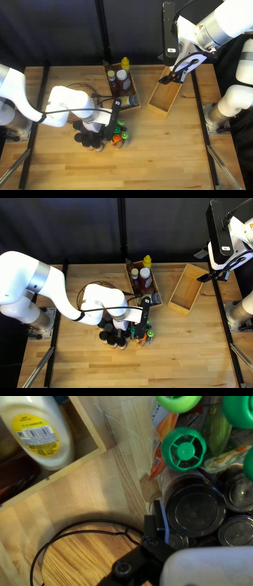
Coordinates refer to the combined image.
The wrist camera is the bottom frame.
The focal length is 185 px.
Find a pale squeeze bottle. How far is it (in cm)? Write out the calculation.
Position in the image: (44, 435)
Edge pixels: (15, 438), (60, 412)
Apparent size = √((60 - 15)² + (438 - 412)²) = 52 px
Physical size ≈ 6.2 cm
Distance = focal length × physical size / apparent size = 185 × 6.2 / 52 = 22.1 cm
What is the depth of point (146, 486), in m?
0.292
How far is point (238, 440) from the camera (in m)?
0.136
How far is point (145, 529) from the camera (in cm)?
12.4
